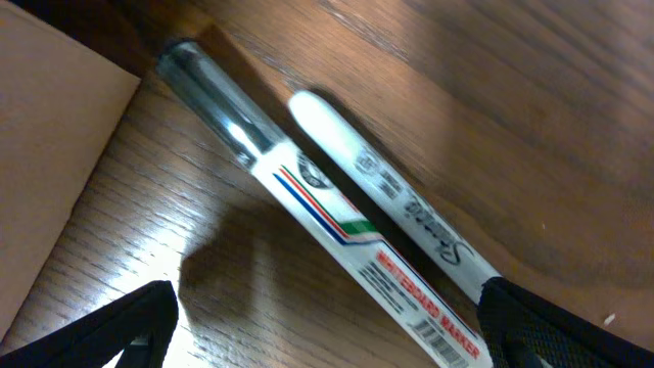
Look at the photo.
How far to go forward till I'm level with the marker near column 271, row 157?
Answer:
0.5 inches
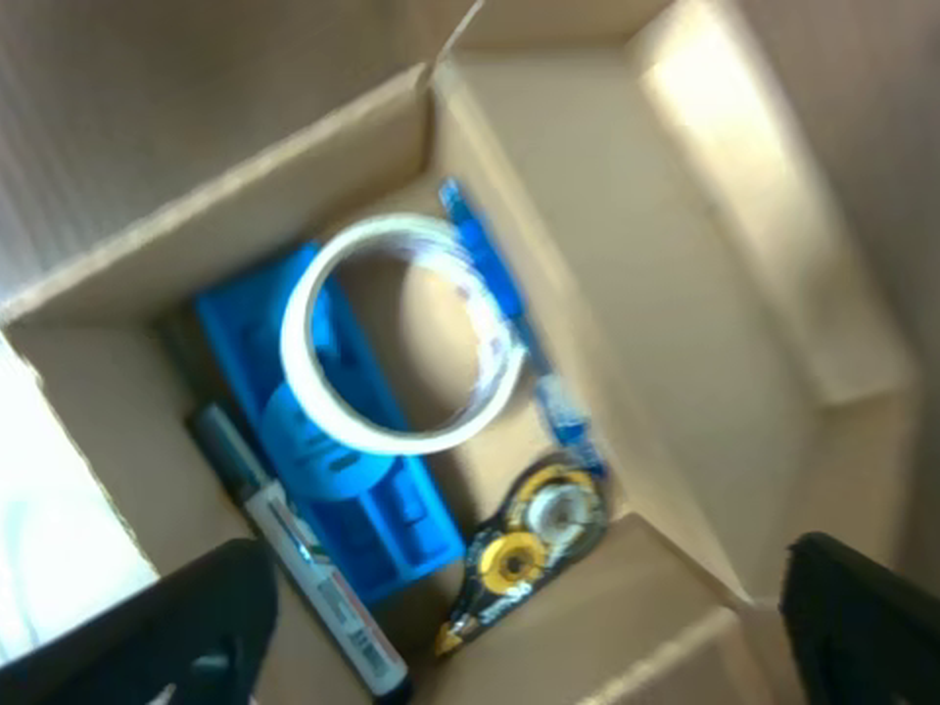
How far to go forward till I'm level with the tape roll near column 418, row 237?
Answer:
6.8 inches
